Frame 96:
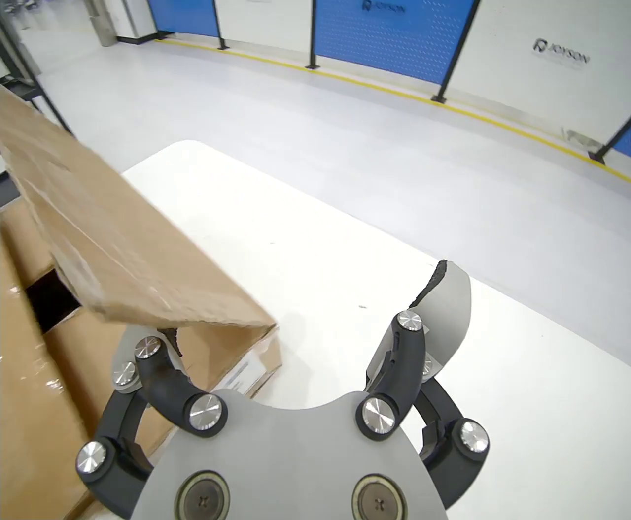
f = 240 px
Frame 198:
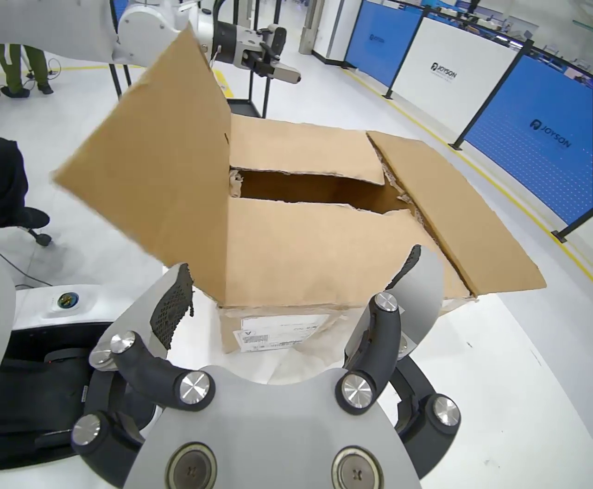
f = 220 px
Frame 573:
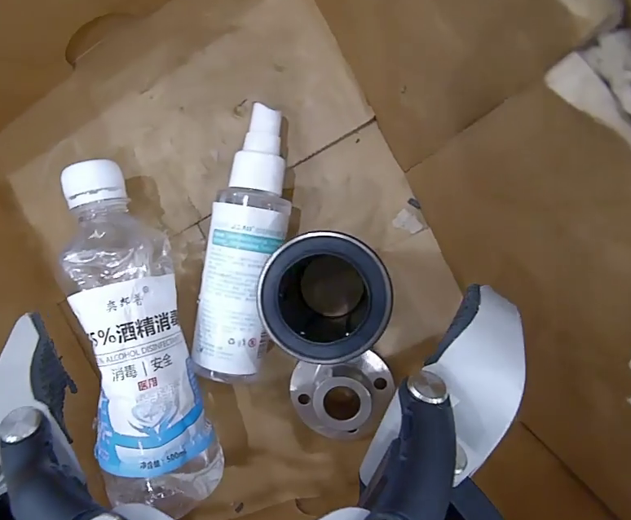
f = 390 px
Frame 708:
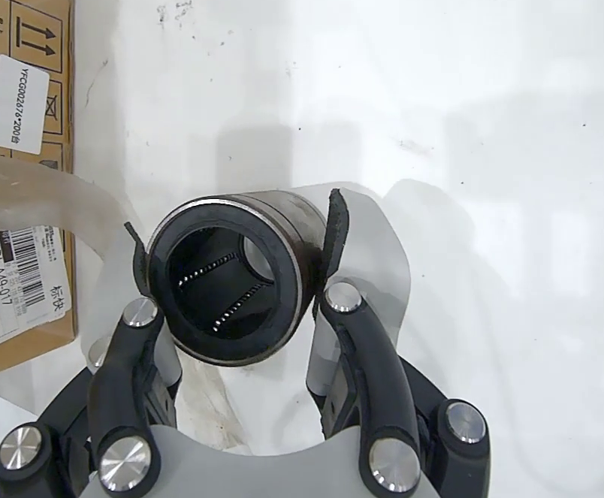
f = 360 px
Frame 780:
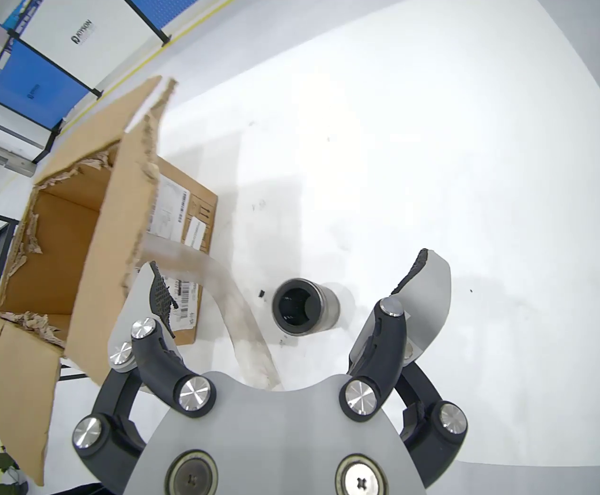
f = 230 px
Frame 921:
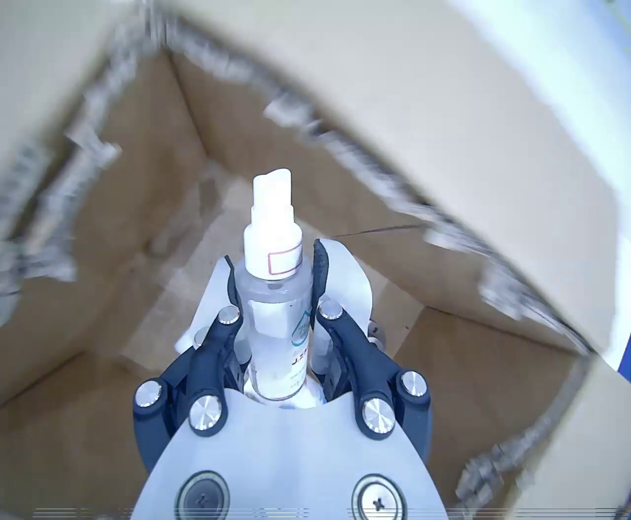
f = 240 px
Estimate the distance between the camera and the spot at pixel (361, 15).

Its depth is about 0.3 feet.

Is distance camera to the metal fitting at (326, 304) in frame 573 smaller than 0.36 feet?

no

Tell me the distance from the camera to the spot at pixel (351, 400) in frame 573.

Looks like 0.7 feet.

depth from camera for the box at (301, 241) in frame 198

The camera is 0.7 feet from the box at (301, 241) in frame 198.

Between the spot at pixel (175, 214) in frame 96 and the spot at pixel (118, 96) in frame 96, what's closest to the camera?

Looks like the spot at pixel (175, 214) in frame 96.

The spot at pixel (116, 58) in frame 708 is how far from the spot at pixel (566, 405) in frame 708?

I get 0.9 feet.

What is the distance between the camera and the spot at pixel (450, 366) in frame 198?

Looks like 1.1 feet.

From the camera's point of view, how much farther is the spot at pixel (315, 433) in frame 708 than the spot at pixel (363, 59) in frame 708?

That's about 0.1 feet.

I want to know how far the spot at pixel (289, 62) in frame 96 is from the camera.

I'd estimate 8.8 feet.

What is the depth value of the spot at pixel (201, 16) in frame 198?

I'd estimate 1.0 feet.

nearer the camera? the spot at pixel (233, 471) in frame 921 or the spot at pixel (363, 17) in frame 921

The spot at pixel (233, 471) in frame 921 is in front.

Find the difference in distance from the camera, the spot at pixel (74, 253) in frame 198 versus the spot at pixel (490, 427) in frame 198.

Just about 2.4 feet.

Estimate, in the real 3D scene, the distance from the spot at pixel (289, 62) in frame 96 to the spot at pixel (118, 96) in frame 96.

6.0 feet

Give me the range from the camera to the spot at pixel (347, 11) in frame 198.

Depth: 11.0 feet.

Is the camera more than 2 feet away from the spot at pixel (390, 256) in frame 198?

no

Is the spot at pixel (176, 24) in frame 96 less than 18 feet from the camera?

yes

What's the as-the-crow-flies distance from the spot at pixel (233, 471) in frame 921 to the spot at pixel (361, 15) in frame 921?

They're about 0.6 feet apart.

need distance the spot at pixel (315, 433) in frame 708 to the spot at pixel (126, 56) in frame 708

Close to 0.8 feet.

